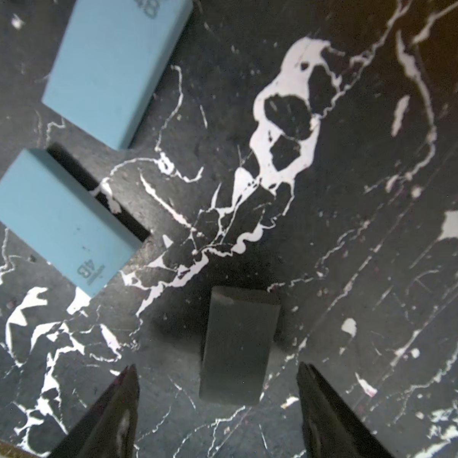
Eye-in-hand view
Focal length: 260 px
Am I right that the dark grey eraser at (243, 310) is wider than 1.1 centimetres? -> Yes
